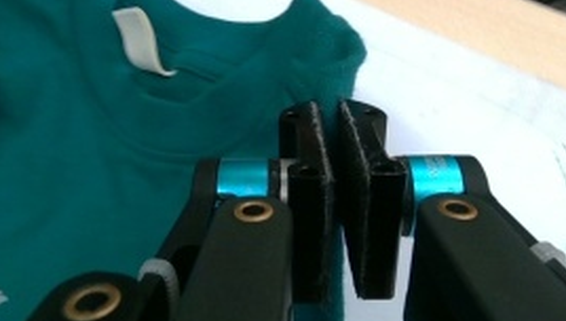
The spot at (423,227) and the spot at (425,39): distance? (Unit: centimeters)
17.2

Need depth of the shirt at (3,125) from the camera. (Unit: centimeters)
19.8

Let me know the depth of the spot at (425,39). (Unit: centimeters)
22.4

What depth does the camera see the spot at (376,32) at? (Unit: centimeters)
23.0

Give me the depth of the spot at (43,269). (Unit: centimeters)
16.8

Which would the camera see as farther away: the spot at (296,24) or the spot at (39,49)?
spot at (39,49)

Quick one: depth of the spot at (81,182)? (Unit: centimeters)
18.6

